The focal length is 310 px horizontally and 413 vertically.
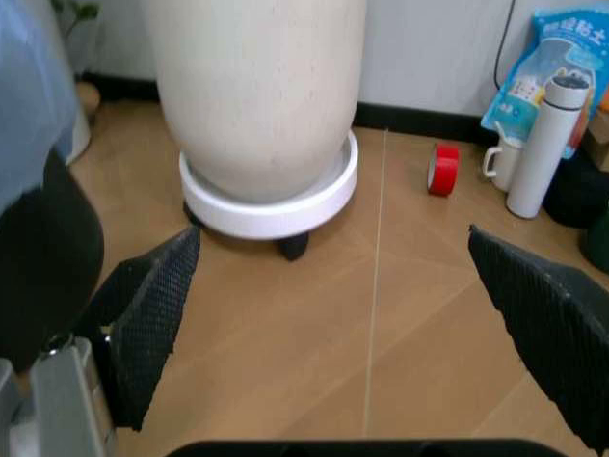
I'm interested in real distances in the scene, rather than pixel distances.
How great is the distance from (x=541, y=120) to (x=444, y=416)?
0.505 meters

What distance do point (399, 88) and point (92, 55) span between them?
1.076 meters

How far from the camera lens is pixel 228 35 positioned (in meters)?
0.417

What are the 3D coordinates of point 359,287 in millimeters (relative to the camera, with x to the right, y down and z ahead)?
(106, 85, 595)

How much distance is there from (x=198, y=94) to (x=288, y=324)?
1.035 ft

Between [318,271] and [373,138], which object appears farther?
[373,138]

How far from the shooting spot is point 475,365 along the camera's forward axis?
1.624 ft

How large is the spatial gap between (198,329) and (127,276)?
48.2 cm

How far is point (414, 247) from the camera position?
662 millimetres

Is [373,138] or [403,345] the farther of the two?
[373,138]

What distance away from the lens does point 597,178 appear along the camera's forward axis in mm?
636

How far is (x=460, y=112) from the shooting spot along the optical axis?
0.921 meters

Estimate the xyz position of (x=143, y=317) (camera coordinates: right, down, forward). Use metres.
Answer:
(-0.043, 0.018, 0.081)

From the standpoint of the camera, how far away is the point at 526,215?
2.327ft

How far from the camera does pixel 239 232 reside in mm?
577

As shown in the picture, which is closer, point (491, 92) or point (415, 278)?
point (415, 278)

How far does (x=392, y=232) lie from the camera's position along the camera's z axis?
68.8 cm

